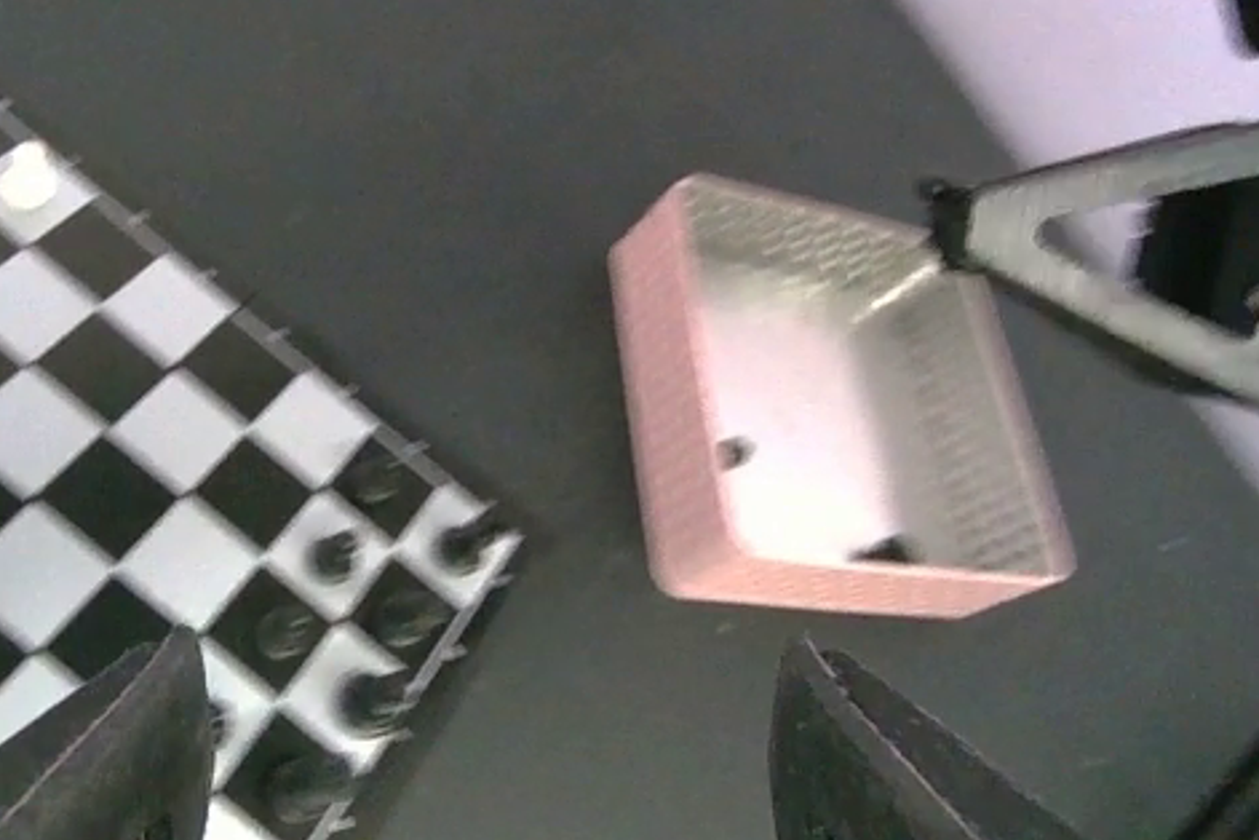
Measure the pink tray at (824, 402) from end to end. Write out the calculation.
True size ≈ 18.4 cm
Edge pixels: (812, 201), (867, 610)
Size in pixels = √((867 - 812)² + (610 - 201)²) = 413 px
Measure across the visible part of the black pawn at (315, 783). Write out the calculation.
True size ≈ 2.4 cm
Edge pixels: (268, 807), (345, 768)
Size in pixels = √((345 - 268)² + (807 - 768)²) = 86 px
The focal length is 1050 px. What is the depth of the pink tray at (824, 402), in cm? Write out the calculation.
Distance from the camera = focal length · true size / size in pixels = 1050 · 18.4 / 413 = 46.8 cm
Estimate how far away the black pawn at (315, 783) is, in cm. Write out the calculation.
Distance from the camera = focal length · true size / size in pixels = 1050 · 2.4 / 86 = 29.3 cm
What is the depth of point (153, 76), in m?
0.42
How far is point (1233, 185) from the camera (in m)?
0.23
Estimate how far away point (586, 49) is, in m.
0.55
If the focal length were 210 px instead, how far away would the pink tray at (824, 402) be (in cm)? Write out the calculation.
Distance from the camera = focal length · true size / size in pixels = 210 · 18.4 / 413 = 9.4 cm
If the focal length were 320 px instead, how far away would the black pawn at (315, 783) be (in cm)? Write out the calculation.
Distance from the camera = focal length · true size / size in pixels = 320 · 2.4 / 86 = 8.9 cm
